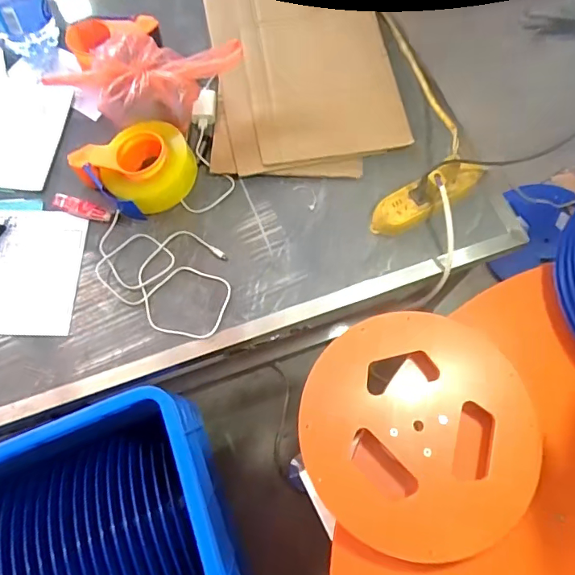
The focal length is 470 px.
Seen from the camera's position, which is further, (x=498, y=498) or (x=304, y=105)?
(x=304, y=105)

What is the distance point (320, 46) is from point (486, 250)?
1.445ft

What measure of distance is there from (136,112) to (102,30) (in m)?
0.204

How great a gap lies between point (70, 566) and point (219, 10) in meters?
0.945

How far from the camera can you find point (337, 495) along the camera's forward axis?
53.5cm

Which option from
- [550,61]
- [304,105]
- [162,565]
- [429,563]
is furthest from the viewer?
[550,61]

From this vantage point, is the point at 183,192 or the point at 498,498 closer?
the point at 498,498

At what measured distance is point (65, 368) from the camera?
2.239ft

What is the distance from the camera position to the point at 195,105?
772 millimetres

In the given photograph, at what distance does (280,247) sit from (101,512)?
47.0 cm

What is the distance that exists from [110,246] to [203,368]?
1.231 ft

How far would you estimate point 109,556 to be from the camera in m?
0.685

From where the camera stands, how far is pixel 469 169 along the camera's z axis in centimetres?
71.9

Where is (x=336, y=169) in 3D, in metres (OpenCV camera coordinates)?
(0.080, -0.193, 0.766)

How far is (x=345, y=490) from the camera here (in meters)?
0.533

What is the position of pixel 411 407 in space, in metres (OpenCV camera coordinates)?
(0.147, 0.142, 0.555)

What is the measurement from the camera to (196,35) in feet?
2.970

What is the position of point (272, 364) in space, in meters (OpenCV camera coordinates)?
(-0.033, 0.173, 1.052)

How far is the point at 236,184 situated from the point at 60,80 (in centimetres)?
29.5

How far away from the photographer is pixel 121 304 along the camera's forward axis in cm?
70.5

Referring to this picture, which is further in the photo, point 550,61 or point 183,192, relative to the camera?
point 550,61

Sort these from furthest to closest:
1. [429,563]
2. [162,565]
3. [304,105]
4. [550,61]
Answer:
[550,61], [304,105], [162,565], [429,563]

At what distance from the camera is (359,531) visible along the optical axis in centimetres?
52.4
